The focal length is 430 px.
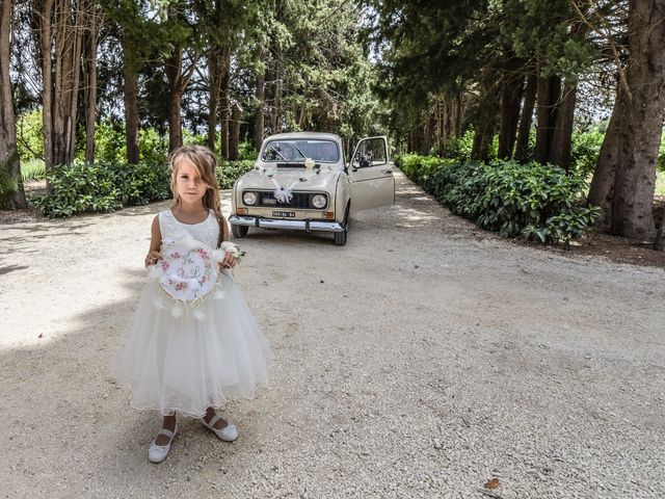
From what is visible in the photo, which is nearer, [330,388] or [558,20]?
[330,388]

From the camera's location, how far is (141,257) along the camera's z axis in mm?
6246

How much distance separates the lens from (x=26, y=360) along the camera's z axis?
3277 millimetres

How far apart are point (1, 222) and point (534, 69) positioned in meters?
13.4

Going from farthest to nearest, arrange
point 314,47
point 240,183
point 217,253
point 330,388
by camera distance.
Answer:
1. point 314,47
2. point 240,183
3. point 330,388
4. point 217,253

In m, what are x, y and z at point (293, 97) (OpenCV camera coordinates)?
(-2.11, -8.25, 23.45)

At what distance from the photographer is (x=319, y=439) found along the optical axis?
97.3 inches

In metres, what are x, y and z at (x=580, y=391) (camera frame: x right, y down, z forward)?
(1.72, 0.98, 3.00)

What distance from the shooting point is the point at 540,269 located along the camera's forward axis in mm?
6109

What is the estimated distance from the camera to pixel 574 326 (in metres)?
4.15

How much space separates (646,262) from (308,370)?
6027mm

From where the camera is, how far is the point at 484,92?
13531mm

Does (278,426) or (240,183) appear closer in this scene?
(278,426)

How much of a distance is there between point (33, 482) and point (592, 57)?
8328mm

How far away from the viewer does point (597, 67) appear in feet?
32.3

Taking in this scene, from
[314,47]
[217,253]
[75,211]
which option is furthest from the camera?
[314,47]

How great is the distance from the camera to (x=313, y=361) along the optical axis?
3.38 metres

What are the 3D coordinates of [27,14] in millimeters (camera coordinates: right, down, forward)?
(-8127, -6272, 11531)

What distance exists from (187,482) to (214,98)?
1596 cm

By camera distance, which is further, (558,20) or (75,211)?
(75,211)

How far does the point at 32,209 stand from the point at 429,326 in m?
9.87

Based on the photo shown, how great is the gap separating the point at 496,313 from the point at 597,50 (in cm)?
570

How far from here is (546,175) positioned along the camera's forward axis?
7.95 m
